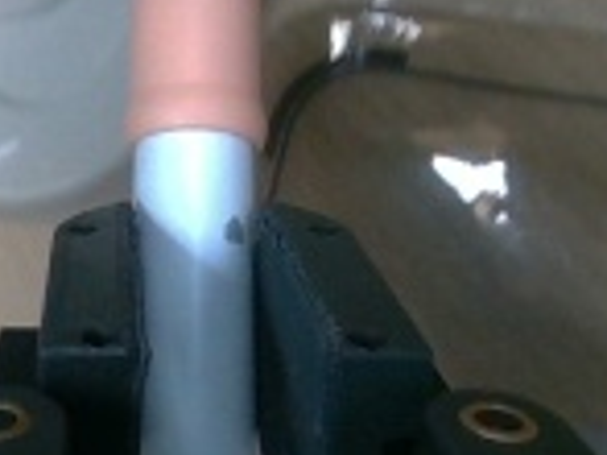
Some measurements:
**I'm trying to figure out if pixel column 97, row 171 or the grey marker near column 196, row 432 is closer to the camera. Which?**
grey marker near column 196, row 432

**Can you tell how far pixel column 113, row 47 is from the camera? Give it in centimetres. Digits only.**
18.3

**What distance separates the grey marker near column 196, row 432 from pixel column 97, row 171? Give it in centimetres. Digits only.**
10.0

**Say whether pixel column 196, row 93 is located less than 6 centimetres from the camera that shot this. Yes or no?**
No.

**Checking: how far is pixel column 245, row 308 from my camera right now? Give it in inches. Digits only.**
3.8

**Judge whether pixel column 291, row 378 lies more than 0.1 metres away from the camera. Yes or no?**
No.

